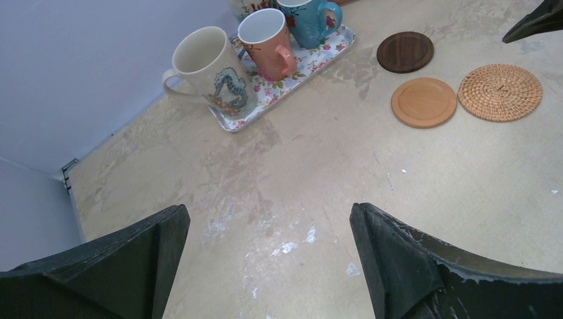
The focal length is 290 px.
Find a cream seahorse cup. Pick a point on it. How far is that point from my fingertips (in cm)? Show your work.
Where the fingertips would meet: pixel (270, 210), depth ~ 14.8 cm
Cream seahorse cup: pixel (228, 91), depth ~ 45.2 cm
Ahead = object depth - fingertip depth = 45.2 - 14.8 = 30.4 cm
Right of the fingertips ~ -8.4 cm
Down from the fingertips ~ -13.7 cm
Distance = sqrt(ahead**2 + right**2 + down**2) = sqrt(30.4**2 + (-8.4)**2 + (-13.7)**2) = 34.4 cm
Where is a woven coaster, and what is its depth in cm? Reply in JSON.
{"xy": [501, 92], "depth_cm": 39.6}
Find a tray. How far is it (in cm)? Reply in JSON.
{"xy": [313, 59], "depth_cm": 53.5}
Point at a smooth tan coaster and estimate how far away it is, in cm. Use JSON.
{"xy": [425, 100], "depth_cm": 42.6}
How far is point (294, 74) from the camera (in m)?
0.53
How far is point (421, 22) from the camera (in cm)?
50.2
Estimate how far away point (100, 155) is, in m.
0.60
